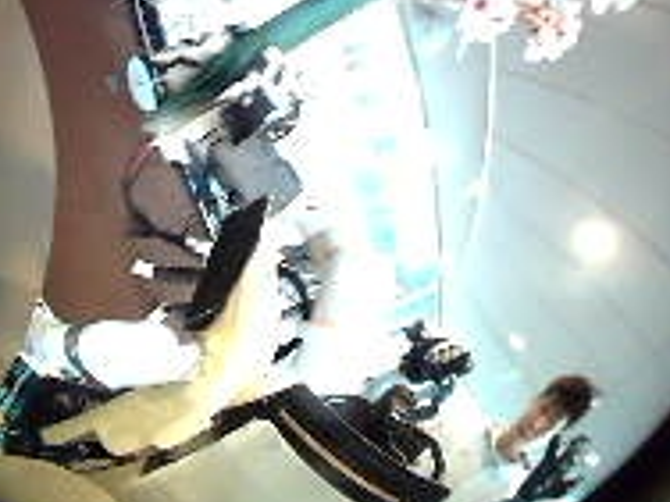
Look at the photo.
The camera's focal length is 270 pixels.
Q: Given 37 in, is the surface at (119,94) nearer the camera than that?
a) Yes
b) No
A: b) No
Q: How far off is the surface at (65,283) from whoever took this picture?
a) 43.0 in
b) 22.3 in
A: a) 43.0 in
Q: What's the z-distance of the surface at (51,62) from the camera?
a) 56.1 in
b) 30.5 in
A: b) 30.5 in
